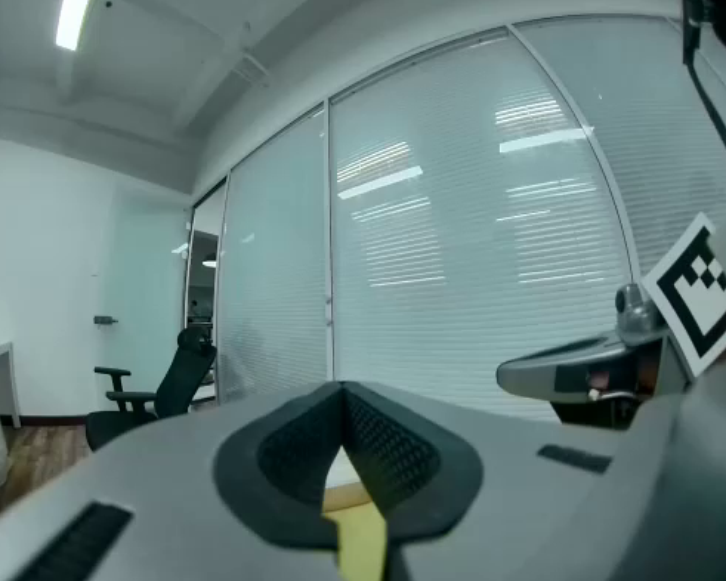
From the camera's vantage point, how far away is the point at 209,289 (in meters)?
2.343

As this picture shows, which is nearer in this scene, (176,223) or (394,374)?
(394,374)

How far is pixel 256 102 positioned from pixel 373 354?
2.175 meters

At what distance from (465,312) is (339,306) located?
0.481m

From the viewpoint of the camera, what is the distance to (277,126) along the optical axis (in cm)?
119.7

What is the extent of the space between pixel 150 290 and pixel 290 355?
1765 millimetres

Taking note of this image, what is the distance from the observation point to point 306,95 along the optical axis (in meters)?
1.109

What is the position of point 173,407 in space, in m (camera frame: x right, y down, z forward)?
(-1.062, 0.702, 0.953)

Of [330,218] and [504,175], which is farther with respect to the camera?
[330,218]

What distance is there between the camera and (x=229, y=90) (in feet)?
4.958

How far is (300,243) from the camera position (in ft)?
3.437

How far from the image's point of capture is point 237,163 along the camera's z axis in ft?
4.699

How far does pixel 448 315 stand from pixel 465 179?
47.1 cm

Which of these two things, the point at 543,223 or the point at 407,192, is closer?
the point at 543,223

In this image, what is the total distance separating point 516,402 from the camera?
1.943 feet

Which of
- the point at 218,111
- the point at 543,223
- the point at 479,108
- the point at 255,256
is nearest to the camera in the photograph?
the point at 543,223

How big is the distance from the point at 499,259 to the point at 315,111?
4.131 feet

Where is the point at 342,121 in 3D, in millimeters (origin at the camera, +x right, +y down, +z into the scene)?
(-91, -873, 971)

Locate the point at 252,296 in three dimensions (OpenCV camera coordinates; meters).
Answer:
(-0.653, 0.042, 1.222)

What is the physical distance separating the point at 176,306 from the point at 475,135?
265.9cm

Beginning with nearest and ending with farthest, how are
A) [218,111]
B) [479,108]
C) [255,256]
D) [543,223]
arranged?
[543,223], [479,108], [255,256], [218,111]

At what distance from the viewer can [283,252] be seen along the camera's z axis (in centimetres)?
110.6

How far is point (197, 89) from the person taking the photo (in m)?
1.303
